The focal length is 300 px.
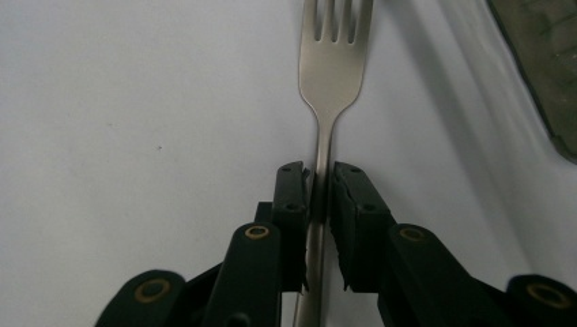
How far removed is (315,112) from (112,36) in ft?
0.267

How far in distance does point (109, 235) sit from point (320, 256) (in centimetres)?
8.4

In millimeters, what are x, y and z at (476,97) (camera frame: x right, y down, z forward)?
(68, -24, 105)

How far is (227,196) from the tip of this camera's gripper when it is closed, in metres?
0.032

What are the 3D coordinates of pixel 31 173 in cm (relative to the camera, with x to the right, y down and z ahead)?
(-10.2, 0.4, 11.7)

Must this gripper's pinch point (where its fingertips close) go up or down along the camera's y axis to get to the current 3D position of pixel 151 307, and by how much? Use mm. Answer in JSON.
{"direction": "down", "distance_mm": 17}

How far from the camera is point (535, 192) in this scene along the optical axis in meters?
0.107

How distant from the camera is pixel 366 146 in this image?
108 mm

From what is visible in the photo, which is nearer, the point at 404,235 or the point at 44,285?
the point at 404,235

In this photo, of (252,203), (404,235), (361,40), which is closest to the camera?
(404,235)

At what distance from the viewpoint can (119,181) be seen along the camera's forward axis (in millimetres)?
115

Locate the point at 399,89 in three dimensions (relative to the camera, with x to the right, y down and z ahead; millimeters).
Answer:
(40, -27, 106)

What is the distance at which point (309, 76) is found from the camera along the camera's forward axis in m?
0.101

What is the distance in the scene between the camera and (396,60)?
0.345ft

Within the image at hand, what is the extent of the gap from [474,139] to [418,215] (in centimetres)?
3.4

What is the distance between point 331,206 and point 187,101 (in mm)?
66

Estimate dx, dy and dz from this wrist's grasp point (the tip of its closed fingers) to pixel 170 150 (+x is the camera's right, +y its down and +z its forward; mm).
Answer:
(-54, -14, 0)

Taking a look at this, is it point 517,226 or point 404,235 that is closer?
point 404,235

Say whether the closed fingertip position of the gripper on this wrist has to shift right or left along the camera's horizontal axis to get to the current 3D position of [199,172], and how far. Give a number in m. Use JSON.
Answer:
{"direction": "left", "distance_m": 0.043}

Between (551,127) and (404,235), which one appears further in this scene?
(551,127)

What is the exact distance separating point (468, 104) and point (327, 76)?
0.055 metres

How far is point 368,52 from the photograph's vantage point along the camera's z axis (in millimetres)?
102

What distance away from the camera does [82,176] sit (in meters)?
0.115

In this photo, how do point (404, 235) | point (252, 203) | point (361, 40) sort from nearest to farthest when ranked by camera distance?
point (404, 235) < point (361, 40) < point (252, 203)

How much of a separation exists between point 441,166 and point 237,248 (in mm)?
82

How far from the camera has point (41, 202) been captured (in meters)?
0.117

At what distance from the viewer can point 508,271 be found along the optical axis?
110 millimetres
